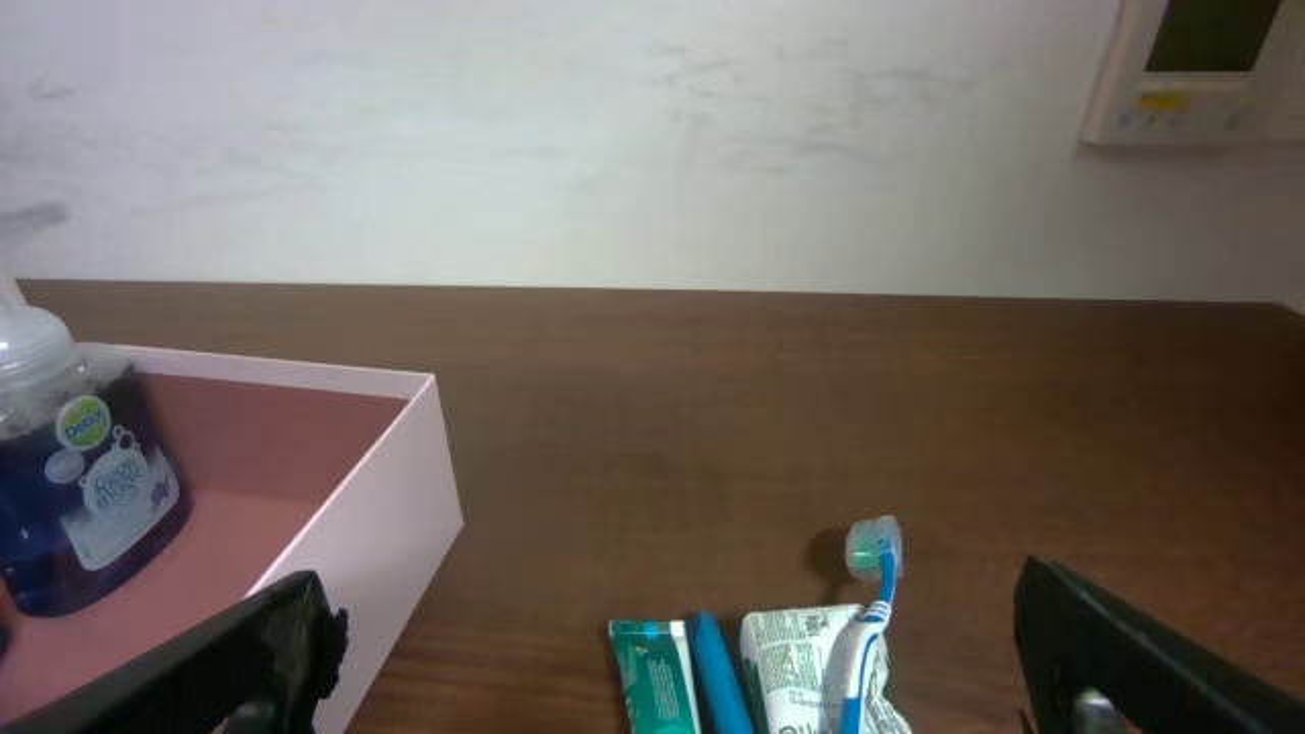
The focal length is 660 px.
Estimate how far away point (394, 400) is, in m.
0.311
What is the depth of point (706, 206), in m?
0.591
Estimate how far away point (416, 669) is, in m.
0.275
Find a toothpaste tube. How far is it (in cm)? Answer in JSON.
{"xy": [649, 643], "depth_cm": 27.6}
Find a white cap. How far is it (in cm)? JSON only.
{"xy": [33, 333], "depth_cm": 26.7}
